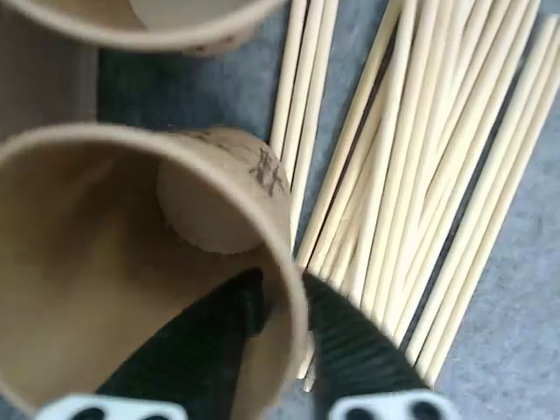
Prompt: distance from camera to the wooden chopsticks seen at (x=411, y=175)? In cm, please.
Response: Approx. 16.5 cm.

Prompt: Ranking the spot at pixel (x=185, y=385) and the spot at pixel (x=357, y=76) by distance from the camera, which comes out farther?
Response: The spot at pixel (x=357, y=76).

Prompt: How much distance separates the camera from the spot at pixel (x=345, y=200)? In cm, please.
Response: Approx. 16.6 cm.

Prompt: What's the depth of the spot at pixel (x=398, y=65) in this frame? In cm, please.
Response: Approx. 15.6 cm.

